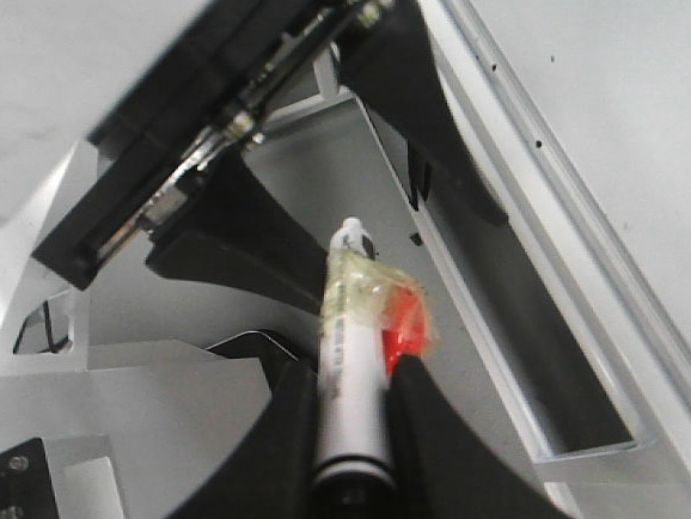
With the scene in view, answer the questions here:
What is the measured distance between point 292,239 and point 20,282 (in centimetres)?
34.2

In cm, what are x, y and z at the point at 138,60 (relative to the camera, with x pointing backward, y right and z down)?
(-13.0, -4.6, -4.4)

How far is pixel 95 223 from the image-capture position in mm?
155

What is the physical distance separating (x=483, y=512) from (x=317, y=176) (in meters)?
1.28

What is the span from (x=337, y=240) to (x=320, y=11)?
0.06 meters

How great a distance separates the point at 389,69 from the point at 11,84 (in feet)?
0.29

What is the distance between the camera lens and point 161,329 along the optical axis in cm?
124.1

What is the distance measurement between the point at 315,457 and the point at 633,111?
0.17 m

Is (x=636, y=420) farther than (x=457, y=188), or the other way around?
(x=636, y=420)

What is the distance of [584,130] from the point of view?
9.27 inches

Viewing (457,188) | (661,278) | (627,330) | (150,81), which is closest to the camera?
(150,81)

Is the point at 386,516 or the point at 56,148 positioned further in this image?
the point at 56,148

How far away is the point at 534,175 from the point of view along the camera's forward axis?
31.0 cm

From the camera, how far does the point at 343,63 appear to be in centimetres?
15.0

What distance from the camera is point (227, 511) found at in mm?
67

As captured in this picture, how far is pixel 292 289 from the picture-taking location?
7.18 inches

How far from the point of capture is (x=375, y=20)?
14.7 cm

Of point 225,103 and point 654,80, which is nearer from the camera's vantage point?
point 225,103

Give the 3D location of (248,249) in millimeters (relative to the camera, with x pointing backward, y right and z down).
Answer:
(-172, -29, -3)

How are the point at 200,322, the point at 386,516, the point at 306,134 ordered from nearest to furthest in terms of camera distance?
the point at 386,516 < the point at 200,322 < the point at 306,134

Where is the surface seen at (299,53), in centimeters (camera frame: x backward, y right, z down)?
(-14.6, -1.2, -5.2)

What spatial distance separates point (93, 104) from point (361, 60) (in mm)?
65

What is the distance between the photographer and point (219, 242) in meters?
0.17
